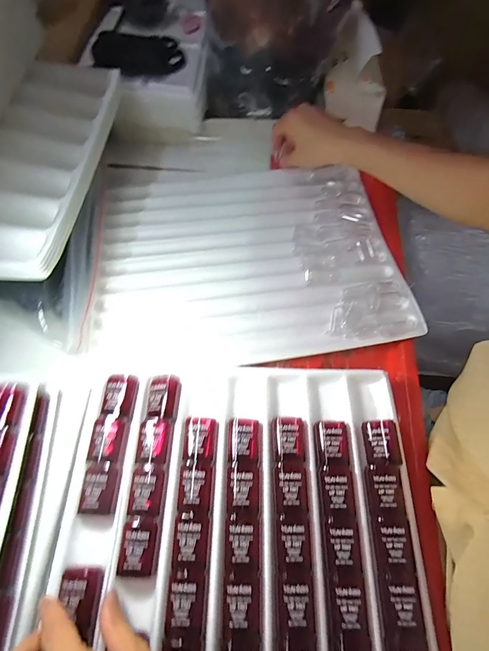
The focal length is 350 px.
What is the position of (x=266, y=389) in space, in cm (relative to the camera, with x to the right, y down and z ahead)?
(2.2, 6.6, 35.5)

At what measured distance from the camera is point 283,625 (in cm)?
25.7

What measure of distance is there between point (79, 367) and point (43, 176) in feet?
0.689

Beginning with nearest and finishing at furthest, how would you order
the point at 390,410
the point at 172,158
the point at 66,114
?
1. the point at 390,410
2. the point at 66,114
3. the point at 172,158

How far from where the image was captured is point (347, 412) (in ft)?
1.125

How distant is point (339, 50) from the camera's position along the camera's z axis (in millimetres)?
567

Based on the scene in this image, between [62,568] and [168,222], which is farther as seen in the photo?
[168,222]

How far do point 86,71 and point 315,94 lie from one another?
13.84 inches

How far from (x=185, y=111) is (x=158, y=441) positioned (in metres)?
0.482

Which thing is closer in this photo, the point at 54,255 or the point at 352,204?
the point at 54,255

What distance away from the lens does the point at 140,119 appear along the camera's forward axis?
54.0 centimetres

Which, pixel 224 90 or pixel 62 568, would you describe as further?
pixel 224 90

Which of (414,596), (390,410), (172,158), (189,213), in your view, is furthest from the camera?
(172,158)

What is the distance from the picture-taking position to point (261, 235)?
19.57 inches

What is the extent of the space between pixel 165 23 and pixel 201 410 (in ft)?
2.150

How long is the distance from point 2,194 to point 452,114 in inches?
59.87

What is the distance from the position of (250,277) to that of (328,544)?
0.312 metres

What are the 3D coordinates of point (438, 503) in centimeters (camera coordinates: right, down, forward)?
(16.8, 15.4, 29.5)

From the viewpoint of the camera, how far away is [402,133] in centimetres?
126.3

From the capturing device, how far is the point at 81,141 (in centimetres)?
41.5

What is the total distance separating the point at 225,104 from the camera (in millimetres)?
556

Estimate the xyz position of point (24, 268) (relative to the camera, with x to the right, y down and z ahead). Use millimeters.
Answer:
(-204, -52, 333)

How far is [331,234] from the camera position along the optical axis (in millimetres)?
484
